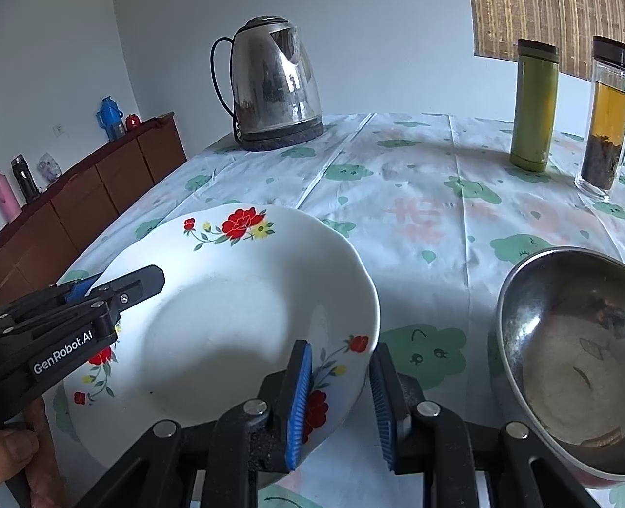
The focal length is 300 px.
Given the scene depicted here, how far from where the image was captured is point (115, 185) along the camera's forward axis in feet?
5.574

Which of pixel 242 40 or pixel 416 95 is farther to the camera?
pixel 416 95

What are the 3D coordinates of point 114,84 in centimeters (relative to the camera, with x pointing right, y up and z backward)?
(-170.5, 145.6, -182.2)

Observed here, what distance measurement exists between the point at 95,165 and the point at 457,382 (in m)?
2.135

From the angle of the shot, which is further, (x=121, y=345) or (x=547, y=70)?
(x=547, y=70)

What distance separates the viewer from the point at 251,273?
0.187 metres

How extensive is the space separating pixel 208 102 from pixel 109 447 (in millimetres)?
2301

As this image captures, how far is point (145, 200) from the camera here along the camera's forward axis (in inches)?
17.53

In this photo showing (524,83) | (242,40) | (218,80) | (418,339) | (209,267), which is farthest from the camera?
(218,80)

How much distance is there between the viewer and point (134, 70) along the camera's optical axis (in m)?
1.872

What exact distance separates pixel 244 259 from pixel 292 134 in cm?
37.1

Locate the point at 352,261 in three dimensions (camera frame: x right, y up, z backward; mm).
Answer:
(21, -4, -152)

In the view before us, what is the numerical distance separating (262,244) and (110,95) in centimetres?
267.0

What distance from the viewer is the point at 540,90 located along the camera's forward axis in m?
0.257

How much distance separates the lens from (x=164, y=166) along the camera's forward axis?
2.104 m

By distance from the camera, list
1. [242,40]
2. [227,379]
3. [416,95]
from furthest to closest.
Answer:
[416,95], [242,40], [227,379]

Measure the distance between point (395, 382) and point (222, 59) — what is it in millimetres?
2192

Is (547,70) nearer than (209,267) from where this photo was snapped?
No

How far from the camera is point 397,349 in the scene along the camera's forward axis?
0.166 meters

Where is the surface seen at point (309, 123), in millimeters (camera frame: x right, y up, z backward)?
(-9, 233, -502)

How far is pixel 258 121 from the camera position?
494 mm

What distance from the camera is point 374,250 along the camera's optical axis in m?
0.240

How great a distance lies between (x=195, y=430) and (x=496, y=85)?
1.844 meters
